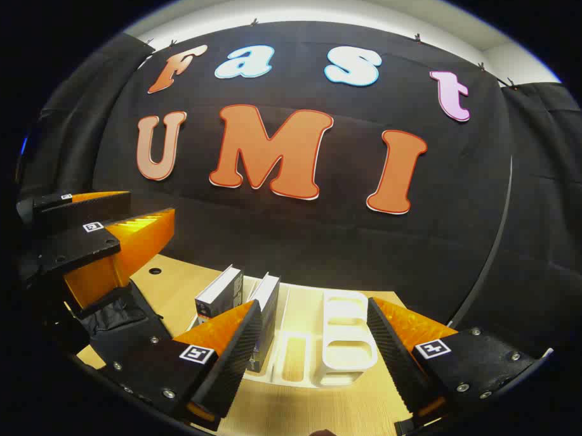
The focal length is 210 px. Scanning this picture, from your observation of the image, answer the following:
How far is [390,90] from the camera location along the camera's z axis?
47.1 cm

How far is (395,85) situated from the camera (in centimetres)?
46.2

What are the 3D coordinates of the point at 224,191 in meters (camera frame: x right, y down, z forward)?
(-0.221, -0.099, 0.650)

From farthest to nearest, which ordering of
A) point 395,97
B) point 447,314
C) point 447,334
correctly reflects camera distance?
1. point 447,314
2. point 395,97
3. point 447,334

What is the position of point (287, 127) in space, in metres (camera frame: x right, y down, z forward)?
(-0.014, -0.307, 0.550)

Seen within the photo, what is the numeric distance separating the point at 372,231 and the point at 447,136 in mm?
468

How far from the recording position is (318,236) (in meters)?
0.652

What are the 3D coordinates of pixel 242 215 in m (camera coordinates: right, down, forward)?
(-0.162, -0.009, 0.669)

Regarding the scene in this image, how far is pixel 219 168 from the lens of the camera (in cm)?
62.4

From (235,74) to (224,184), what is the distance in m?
0.458

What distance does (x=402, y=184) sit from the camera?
0.551m

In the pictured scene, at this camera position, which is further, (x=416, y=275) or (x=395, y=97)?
(x=416, y=275)

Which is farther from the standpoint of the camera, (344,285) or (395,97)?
(344,285)

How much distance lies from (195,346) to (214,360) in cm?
1.2

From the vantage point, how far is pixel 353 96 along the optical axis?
0.496 m

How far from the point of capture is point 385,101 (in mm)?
484

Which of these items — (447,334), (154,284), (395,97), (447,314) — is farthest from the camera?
(447,314)

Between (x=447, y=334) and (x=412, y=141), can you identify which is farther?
(x=412, y=141)

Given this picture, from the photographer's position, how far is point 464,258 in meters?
0.593

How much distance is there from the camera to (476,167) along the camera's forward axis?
0.485 m

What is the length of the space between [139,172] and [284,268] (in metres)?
0.768

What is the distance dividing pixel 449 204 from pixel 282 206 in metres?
0.578

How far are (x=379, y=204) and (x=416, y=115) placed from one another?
36.4cm
